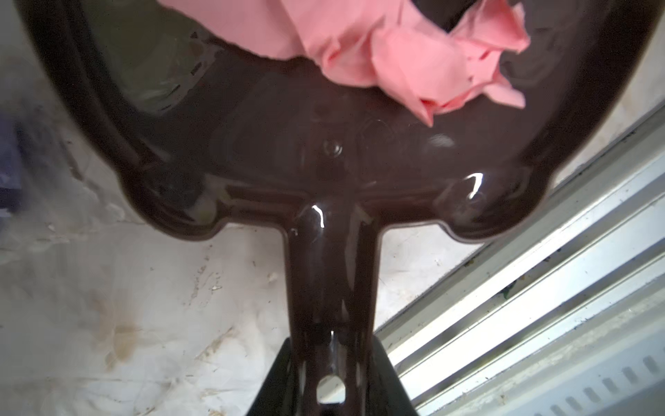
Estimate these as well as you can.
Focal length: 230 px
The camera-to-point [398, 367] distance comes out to 142mm.
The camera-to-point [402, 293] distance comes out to 122mm.
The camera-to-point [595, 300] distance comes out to 120mm.
